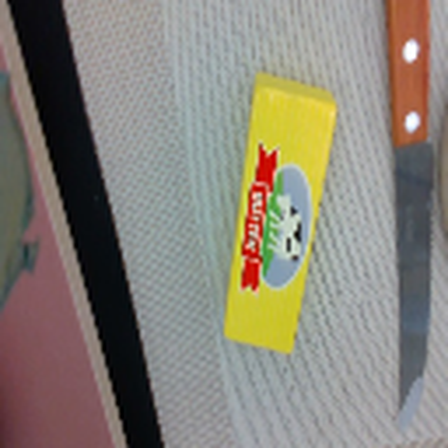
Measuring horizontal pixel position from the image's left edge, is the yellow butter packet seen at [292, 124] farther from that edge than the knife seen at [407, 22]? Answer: no
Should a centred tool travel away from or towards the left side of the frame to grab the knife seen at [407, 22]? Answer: away from
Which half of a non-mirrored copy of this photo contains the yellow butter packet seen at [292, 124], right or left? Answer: right
